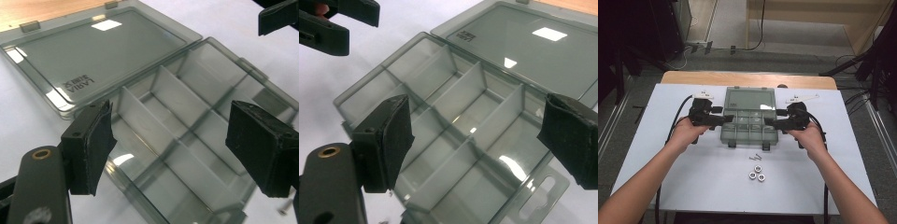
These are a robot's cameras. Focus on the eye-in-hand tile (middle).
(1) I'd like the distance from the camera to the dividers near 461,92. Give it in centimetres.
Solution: 19.3 cm from the camera.
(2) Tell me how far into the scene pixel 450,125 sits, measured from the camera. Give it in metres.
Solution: 0.194 m or so.
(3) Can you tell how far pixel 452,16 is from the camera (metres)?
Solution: 0.321 m from the camera.
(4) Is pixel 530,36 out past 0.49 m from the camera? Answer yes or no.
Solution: no
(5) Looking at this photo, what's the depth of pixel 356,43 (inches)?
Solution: Roughly 14.4 in from the viewpoint.
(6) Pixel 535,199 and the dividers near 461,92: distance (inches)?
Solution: Around 4.3 in.
